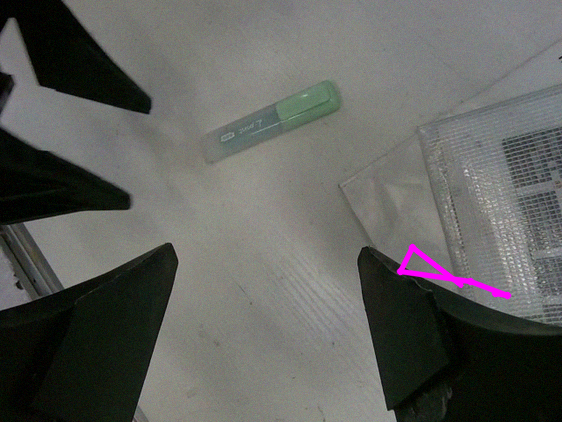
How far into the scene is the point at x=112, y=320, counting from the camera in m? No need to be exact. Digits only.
0.10

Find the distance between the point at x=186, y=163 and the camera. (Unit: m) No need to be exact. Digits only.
0.31

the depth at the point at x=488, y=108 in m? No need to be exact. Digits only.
0.23

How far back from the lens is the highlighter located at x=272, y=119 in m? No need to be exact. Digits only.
0.26

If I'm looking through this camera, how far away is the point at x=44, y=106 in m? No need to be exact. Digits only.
0.37

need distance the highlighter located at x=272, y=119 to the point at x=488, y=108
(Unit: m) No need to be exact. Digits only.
0.15

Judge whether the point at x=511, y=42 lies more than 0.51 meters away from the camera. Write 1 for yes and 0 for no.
0

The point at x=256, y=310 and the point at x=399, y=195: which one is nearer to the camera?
point at x=399, y=195

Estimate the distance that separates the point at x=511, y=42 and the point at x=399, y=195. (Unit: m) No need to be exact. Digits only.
0.12

